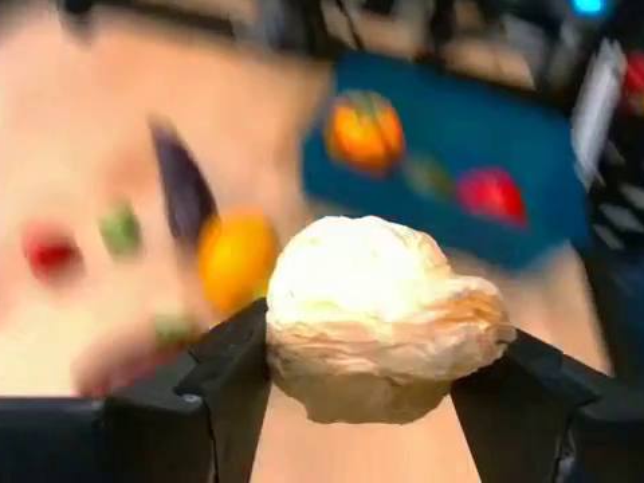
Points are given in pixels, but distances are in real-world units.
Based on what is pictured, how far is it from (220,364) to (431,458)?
272 mm

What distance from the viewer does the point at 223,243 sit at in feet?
1.044

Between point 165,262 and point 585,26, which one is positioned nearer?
point 165,262

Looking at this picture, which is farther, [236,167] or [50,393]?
[236,167]

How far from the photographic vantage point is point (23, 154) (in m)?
0.410

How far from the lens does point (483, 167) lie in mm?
517

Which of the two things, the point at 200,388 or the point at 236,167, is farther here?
the point at 236,167

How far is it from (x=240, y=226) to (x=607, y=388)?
0.289 m

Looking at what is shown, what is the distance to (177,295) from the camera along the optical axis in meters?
0.342

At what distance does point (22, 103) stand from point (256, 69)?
28.1cm

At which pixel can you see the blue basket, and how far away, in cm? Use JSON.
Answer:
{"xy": [440, 148], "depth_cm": 52.9}

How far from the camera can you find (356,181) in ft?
1.308

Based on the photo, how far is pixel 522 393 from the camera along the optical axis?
0.073m

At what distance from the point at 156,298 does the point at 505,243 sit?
303 millimetres

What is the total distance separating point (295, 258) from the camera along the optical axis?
0.092m

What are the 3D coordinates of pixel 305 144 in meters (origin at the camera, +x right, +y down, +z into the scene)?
(-0.017, -0.094, 0.421)

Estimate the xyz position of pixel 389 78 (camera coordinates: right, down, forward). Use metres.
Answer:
(0.085, -0.206, 0.553)

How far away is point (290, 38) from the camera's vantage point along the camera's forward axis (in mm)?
578
